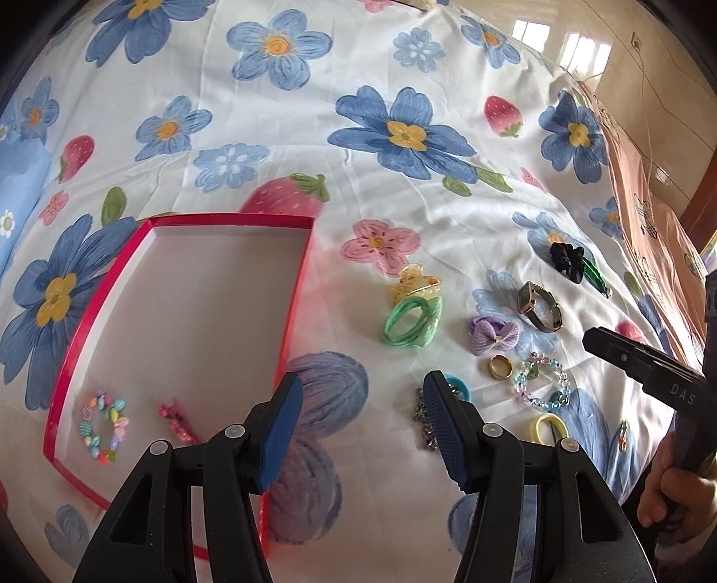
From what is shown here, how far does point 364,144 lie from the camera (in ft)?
1.328

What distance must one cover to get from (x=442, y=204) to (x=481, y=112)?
370 mm

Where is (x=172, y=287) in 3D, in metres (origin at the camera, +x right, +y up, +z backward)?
(-0.185, 0.019, -0.221)

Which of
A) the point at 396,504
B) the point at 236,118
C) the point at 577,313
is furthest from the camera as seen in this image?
the point at 236,118

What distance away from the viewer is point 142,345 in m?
0.183

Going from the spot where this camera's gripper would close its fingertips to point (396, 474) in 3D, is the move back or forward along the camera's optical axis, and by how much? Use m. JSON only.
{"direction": "forward", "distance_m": 0.021}

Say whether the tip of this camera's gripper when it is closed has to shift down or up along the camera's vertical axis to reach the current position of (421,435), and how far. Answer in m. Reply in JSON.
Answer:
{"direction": "down", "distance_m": 0.053}

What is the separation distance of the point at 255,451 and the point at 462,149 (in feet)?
1.861

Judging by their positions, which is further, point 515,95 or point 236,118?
point 515,95

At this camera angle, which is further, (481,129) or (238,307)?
(481,129)

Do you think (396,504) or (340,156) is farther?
(340,156)

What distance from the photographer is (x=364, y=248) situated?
10.94 inches

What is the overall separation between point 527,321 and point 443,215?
163mm

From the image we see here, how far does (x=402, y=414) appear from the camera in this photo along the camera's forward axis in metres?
0.180

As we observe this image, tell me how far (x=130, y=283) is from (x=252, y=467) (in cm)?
27.6

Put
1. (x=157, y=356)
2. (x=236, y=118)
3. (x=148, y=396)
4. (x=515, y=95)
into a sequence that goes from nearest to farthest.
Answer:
(x=148, y=396) < (x=157, y=356) < (x=236, y=118) < (x=515, y=95)

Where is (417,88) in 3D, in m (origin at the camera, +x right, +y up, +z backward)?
(0.109, 0.438, -0.416)

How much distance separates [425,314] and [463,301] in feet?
0.203

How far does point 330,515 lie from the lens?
0.429 ft

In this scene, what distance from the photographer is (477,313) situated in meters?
0.245

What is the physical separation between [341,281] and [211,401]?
0.494 feet

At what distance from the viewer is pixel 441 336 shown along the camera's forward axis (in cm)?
22.5

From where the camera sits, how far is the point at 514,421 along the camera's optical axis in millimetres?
179

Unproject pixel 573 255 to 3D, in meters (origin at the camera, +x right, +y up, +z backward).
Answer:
(0.302, 0.074, -0.307)

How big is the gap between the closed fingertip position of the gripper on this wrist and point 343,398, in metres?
0.060

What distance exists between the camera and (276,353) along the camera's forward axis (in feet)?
0.648

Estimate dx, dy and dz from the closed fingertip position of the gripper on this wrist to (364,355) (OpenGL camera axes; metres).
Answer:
(0.001, -0.002, -0.076)
